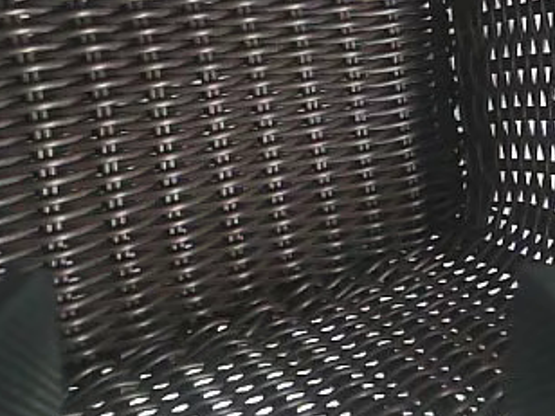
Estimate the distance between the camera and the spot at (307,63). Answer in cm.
about 31.8 centimetres
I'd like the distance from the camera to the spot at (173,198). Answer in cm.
about 29.7 centimetres
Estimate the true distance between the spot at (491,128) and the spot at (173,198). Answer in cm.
about 13.5 centimetres
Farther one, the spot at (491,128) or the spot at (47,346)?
the spot at (491,128)
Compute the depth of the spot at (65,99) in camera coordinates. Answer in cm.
about 27.0 centimetres
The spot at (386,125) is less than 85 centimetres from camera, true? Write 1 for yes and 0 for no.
1
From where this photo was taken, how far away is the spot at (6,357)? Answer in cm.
about 8.8 centimetres
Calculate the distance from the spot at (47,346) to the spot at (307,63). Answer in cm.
about 23.6 centimetres
